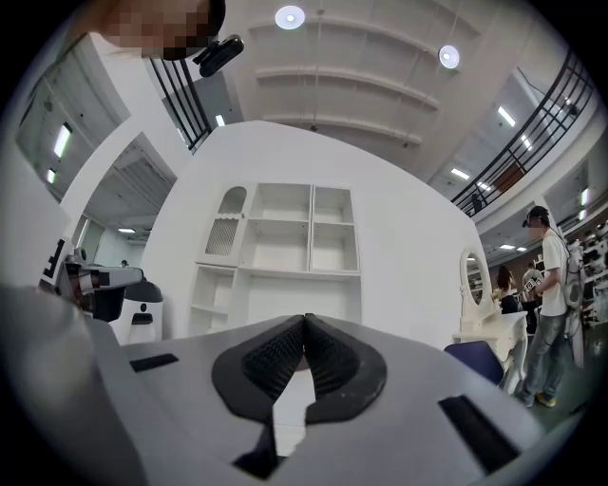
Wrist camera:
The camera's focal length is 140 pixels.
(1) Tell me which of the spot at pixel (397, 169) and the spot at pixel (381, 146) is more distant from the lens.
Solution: The spot at pixel (381, 146)
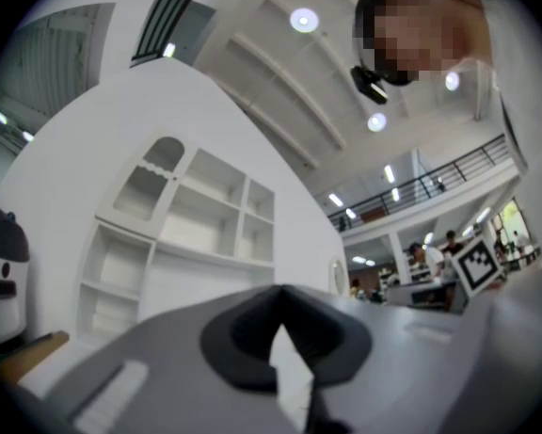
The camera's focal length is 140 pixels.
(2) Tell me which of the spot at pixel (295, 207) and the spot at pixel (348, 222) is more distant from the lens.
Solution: The spot at pixel (348, 222)
